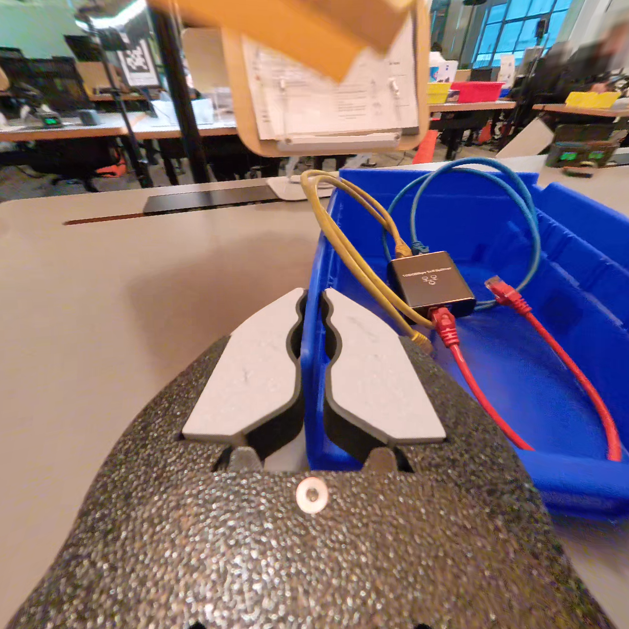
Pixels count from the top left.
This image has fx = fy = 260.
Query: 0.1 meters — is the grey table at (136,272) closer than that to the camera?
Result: no
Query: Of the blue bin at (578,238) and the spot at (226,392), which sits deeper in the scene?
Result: Given the blue bin at (578,238) and the spot at (226,392), the farther one from the lens is the blue bin at (578,238).
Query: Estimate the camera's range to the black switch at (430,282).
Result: The camera is separated from the black switch at (430,282) by 21.1 centimeters.
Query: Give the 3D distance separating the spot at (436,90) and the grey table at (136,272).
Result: The straight-line distance between the spot at (436,90) and the grey table at (136,272) is 217.5 centimeters.
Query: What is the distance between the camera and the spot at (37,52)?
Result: The spot at (37,52) has a depth from the camera of 363.6 centimeters.
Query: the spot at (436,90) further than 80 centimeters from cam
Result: yes
